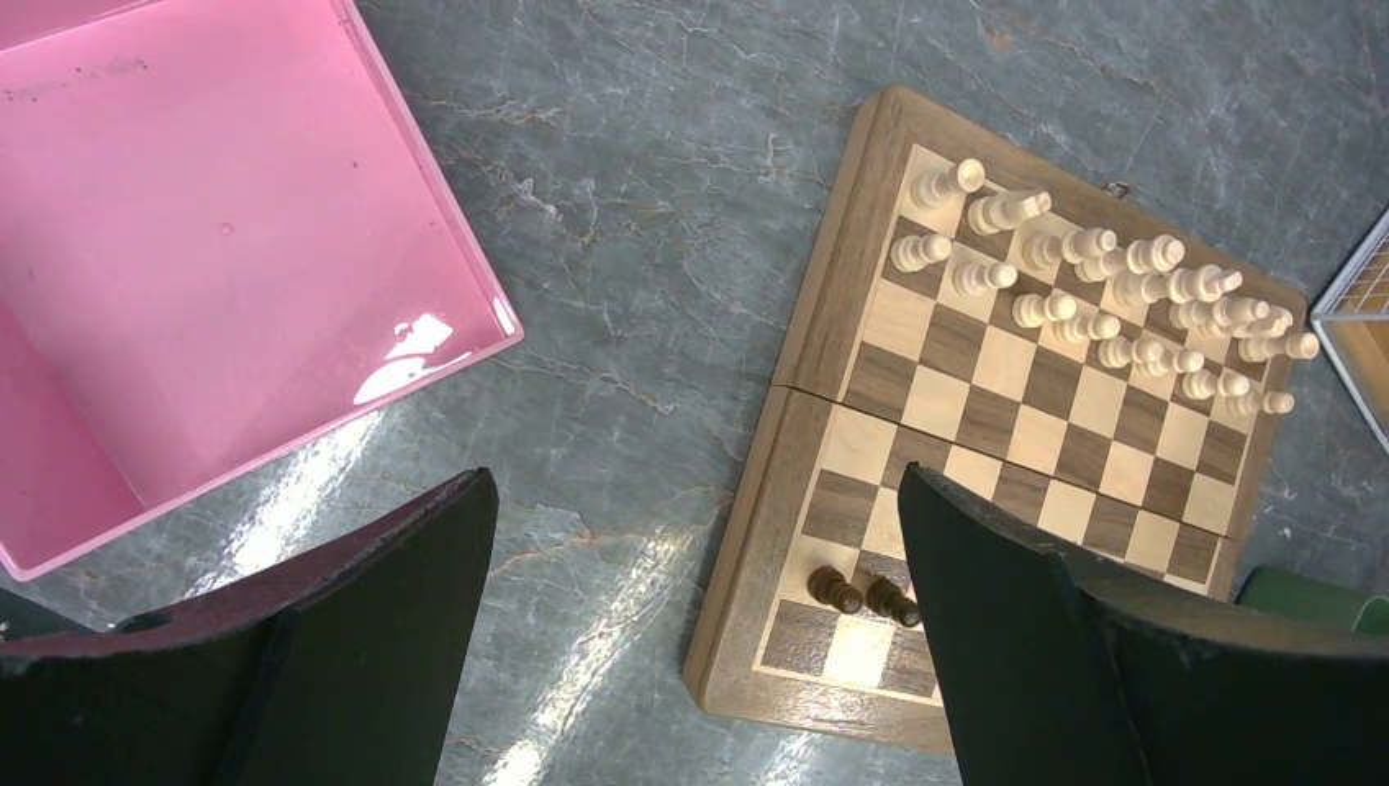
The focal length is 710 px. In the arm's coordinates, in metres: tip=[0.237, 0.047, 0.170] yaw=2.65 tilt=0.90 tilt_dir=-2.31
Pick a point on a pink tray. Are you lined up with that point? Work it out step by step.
Pink tray: pixel (248, 282)
Where the gripper would land if it went straight down: (587, 432)
Offset right in the image ≈ -0.126 m
Offset up in the image ≈ 0.057 m
Image right, in the arm's axes = (cos(yaw), sin(yaw)) = (cos(2.65), sin(2.65)) = (-0.882, 0.472)
Image up, in the arm's axes = (-sin(yaw), cos(yaw)) = (-0.472, -0.882)
Move = offset right · image right + offset up · image up = -0.126 · (-0.882, 0.472) + 0.057 · (-0.472, -0.882) = (0.084, -0.110) m
Goal = tip + move = (0.237, 0.047) + (0.084, -0.110) = (0.321, -0.063) m
Distance to move = √(0.084² + (-0.110)²) = 0.138 m
Lined up (within 0.02 m)? 0.138 ≥ 0.02, so no
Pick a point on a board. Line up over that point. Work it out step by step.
Board: pixel (913, 380)
Where the gripper would land if it went straight down: (587, 432)
Offset right in the image ≈ 0.142 m
Offset up in the image ≈ 0.021 m
Image right, in the arm's axes = (cos(yaw), sin(yaw)) = (cos(2.65), sin(2.65)) = (-0.882, 0.472)
Image up, in the arm's axes = (-sin(yaw), cos(yaw)) = (-0.472, -0.882)
Move = offset right · image right + offset up · image up = 0.142 · (-0.882, 0.472) + 0.021 · (-0.472, -0.882) = (-0.135, 0.049) m
Goal = tip + move = (0.237, 0.047) + (-0.135, 0.049) = (0.102, 0.096) m
Distance to move = √((-0.135)² + 0.049²) = 0.144 m
Lined up to begin with (within 0.02 m)? 0.144 ≥ 0.02, so no
